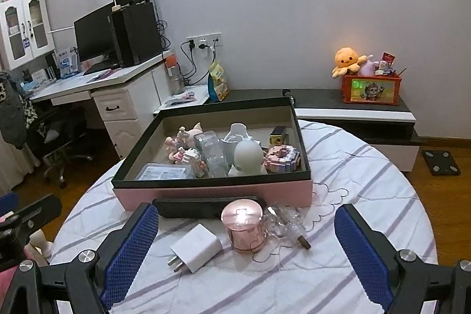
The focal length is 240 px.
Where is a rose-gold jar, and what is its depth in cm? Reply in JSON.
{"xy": [241, 216], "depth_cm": 24.8}
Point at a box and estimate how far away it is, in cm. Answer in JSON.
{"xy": [358, 89], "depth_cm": 116.4}
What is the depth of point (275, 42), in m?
1.35
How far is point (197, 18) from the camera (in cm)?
137.4
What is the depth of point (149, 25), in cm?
131.2
